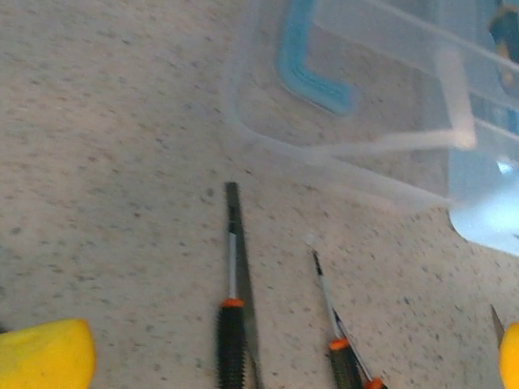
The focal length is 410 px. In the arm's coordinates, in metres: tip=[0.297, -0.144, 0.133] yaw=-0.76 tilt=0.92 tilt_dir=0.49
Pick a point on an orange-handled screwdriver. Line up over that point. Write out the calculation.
Orange-handled screwdriver: at (230, 320)
Where the gripper would land: (199, 351)
Error right in the image ≈ 0.012 m
Error up in the image ≈ 0.015 m
Image right, in the arm's axes = (cos(yaw), sin(yaw)) = (cos(-0.76), sin(-0.76)) = (0.725, -0.689)
Image up, in the arm's axes = (-sin(yaw), cos(yaw)) = (0.689, 0.725)
Move = error right × image right + error up × image up = 0.012 × (0.725, -0.689) + 0.015 × (0.689, 0.725) = (0.019, 0.003) m
New position = tip + move = (0.297, -0.144) + (0.019, 0.003) = (0.316, -0.141) m
Length of the move = √(0.019² + 0.003²) = 0.019 m
Lined up to begin with (within 0.02 m)? 0.019 < 0.02, so yes
